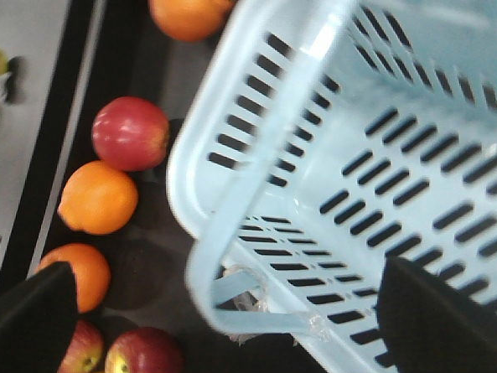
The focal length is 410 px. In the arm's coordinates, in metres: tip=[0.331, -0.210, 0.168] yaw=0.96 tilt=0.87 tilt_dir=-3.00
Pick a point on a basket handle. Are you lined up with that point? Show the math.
Basket handle: at (325, 21)
Going straight down, the gripper lands at: (431, 279)
Error right in the image ≈ 0.018 m (measured in the arm's xy plane; from this camera angle, the point appears left of the landing spot)
Error up in the image ≈ 0.097 m
Image right, in the arm's axes = (cos(yaw), sin(yaw)) = (cos(0.96), sin(0.96)) = (0.574, 0.819)
Image up, in the arm's axes = (-sin(yaw), cos(yaw)) = (-0.819, 0.574)
Move = error right * image right + error up * image up = 0.018 * (0.574, 0.819) + 0.097 * (-0.819, 0.574) = (-0.069, 0.070) m
Target = tip + move = (0.331, -0.210) + (-0.069, 0.070) = (0.262, -0.140) m
Distance to move = sqrt((-0.069)^2 + 0.070^2) = 0.098 m
Lined up (within 0.02 m)? 0.098 >= 0.02, so no
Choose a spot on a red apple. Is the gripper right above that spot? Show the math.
Red apple: at (130, 129)
Going straight down, the gripper lands at: (431, 279)
Error right in the image ≈ -0.294 m
Error up in the image ≈ 0.163 m
Image right, in the arm's axes = (cos(yaw), sin(yaw)) = (cos(0.96), sin(0.96)) = (0.574, 0.819)
Image up, in the arm's axes = (-sin(yaw), cos(yaw)) = (-0.819, 0.574)
Move = error right * image right + error up * image up = -0.294 * (0.574, 0.819) + 0.163 * (-0.819, 0.574) = (-0.302, -0.147) m
Target = tip + move = (0.331, -0.210) + (-0.302, -0.147) = (0.029, -0.357) m
Distance to move = sqrt((-0.302)^2 + (-0.147)^2) = 0.336 m
Lined up (within 0.02 m)? 0.336 >= 0.02, so no
